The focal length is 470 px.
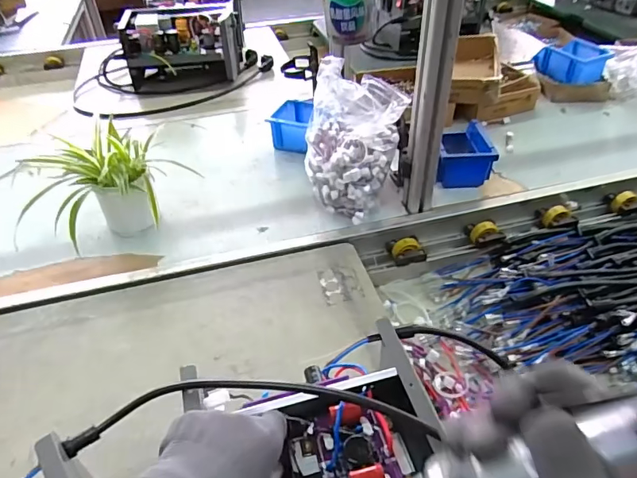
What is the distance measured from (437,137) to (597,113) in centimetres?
55.9

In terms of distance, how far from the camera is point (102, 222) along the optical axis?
829 mm

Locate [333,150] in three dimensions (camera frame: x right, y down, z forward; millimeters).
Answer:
(24, -142, 759)

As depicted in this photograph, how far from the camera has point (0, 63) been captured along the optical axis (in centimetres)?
148.3

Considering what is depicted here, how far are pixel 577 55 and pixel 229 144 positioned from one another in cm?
82.3

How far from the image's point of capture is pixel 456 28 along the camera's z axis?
2.041ft

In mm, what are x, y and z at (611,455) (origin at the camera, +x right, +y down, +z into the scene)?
(132, 98, 214)

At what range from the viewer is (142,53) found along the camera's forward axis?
3.899 ft

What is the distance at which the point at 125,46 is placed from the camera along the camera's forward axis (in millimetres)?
1162

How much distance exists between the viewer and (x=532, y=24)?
166.7 centimetres

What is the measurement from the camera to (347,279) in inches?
28.49

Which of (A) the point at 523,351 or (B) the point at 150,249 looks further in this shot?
(B) the point at 150,249

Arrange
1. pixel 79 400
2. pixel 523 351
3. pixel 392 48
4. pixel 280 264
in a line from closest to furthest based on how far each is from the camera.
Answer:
pixel 79 400 → pixel 523 351 → pixel 280 264 → pixel 392 48

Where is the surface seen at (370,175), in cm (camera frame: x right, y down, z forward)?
(8.3, -10.2, 75.7)

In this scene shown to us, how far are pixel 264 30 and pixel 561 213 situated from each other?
1.165 m

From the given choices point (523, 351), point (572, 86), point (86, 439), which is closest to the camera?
point (86, 439)

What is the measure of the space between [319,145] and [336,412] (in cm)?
49.1

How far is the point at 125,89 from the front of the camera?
124.2 centimetres

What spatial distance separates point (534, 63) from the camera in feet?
3.875

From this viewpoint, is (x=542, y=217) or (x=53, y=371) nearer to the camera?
(x=53, y=371)

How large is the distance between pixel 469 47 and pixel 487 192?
1.578 feet

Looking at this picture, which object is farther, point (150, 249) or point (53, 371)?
point (150, 249)

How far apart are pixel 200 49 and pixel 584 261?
1.029 m
